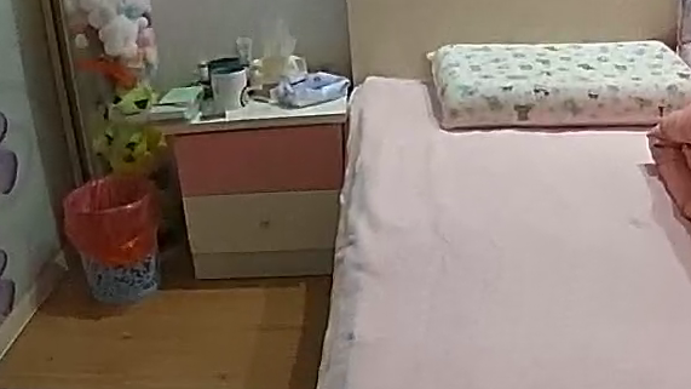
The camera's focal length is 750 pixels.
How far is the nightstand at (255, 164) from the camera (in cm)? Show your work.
Real size: about 46.4 cm
Edges: (253, 102), (260, 276)
Size in pixels = sqrt((260 - 253)^2 + (276 - 102)^2) = 174 px
Distance from the camera = focal length * real size / size in pixels = 750 * 46.4 / 174 = 200.0 cm
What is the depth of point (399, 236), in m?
1.186
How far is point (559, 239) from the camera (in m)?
1.118
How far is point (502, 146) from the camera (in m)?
1.485
